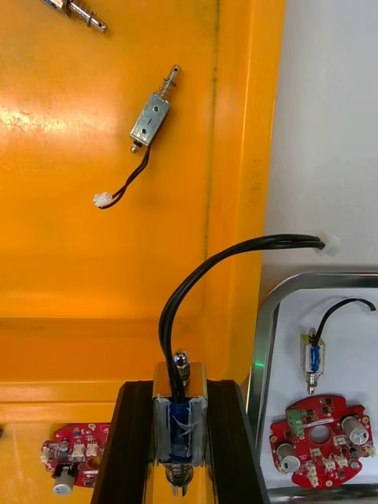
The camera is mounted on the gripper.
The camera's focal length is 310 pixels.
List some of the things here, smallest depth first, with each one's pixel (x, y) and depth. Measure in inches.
silver metal tray: [268, 314]; 8.5 in
orange plastic tray: [84, 290]; 9.2 in
red circuit board: [83, 445]; 10.1 in
red circuit board: [333, 462]; 10.8 in

